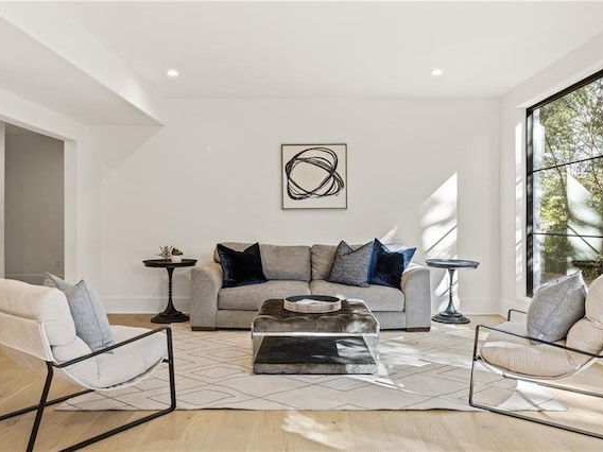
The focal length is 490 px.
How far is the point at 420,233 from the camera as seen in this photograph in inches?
236

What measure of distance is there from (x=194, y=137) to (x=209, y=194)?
2.42ft

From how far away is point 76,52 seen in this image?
3.76 metres

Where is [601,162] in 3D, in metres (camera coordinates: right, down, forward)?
(2.57, -0.54, 4.14)

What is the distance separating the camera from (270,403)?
3007 millimetres

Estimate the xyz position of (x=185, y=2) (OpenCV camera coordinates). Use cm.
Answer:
(-81, -155, 341)

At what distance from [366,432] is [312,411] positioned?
41 cm

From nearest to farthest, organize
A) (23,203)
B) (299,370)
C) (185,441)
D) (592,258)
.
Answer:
(185,441) < (299,370) < (592,258) < (23,203)

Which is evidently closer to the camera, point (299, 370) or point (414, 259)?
point (299, 370)

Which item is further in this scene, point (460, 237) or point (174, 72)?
point (460, 237)

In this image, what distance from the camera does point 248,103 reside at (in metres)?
6.08

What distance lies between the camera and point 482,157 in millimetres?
5996

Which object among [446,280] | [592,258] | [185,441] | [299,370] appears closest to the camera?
[185,441]

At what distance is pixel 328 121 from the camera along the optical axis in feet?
19.9

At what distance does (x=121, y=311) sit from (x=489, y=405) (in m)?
4.62

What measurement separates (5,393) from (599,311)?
364cm

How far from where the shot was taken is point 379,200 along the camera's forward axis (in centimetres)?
604

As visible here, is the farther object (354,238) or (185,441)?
(354,238)

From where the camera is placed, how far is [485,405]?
2.93m

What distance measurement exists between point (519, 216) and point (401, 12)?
122 inches

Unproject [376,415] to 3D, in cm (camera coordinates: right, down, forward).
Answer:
(43, 109, 282)

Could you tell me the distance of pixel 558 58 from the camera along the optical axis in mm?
4550

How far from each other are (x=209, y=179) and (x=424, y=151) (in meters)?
2.68
